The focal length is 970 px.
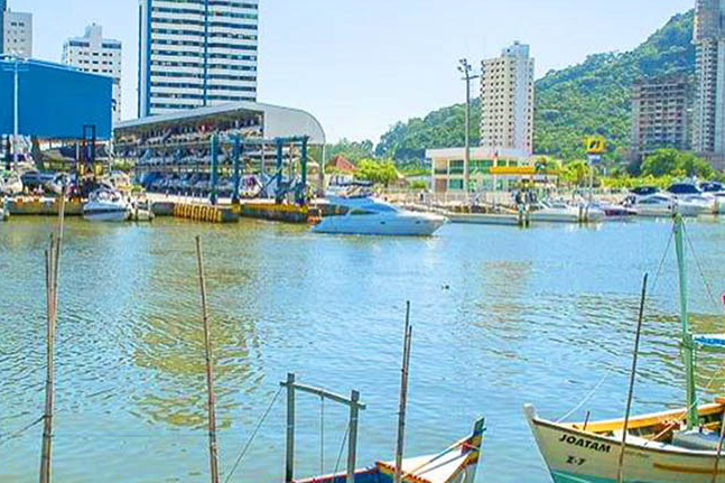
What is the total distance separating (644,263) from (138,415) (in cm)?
4550

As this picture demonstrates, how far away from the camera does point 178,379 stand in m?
23.6

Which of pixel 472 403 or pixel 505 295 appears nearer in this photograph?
pixel 472 403

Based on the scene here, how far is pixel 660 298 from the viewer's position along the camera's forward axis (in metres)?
44.2

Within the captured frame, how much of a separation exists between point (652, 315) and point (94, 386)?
77.5 feet

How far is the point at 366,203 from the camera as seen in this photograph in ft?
254

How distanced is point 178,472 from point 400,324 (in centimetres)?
1745

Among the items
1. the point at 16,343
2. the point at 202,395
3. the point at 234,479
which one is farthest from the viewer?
the point at 16,343

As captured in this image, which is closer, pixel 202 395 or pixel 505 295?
pixel 202 395

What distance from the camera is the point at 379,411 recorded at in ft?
70.8

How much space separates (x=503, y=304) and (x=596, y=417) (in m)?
17.6

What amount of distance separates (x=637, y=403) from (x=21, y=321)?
60.5 feet

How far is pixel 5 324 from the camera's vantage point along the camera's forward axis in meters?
29.5

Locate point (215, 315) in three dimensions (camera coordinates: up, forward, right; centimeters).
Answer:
(-255, 3316, -505)

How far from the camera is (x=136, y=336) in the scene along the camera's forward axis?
28.8m

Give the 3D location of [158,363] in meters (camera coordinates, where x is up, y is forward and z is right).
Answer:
(-3.23, 25.30, -5.37)

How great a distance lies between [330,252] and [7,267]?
2112 centimetres

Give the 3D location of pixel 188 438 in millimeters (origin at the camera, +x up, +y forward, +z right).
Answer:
(-3850, 18838, -3389)

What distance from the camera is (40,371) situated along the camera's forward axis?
23307 millimetres

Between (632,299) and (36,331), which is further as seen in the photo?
(632,299)

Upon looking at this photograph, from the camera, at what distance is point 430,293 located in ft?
141

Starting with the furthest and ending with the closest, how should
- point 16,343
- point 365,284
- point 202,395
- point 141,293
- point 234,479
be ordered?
point 365,284 → point 141,293 → point 16,343 → point 202,395 → point 234,479

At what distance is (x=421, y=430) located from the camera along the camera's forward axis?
20.5 metres
